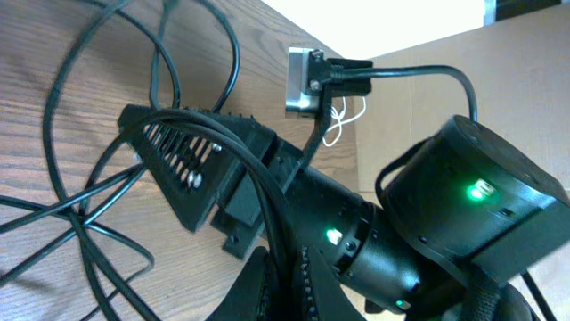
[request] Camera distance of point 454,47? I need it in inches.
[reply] 29.4
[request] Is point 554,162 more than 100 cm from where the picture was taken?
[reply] no
